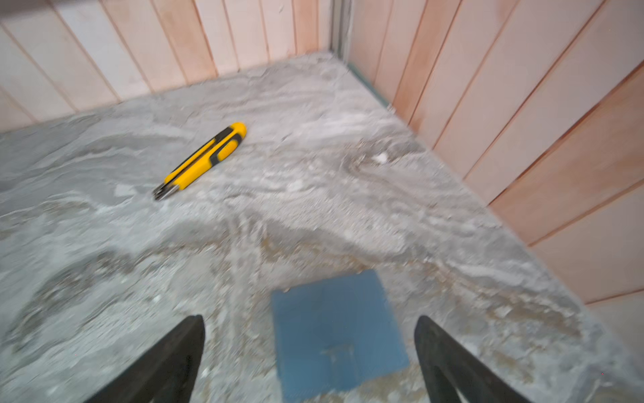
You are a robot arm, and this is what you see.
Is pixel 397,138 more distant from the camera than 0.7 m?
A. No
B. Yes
A
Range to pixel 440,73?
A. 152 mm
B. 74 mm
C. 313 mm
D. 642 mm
C
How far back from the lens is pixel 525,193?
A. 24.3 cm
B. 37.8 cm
A
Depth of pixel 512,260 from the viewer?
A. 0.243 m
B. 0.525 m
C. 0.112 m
A
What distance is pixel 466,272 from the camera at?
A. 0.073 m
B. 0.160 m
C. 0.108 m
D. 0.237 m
D
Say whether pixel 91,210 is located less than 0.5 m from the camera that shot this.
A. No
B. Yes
B
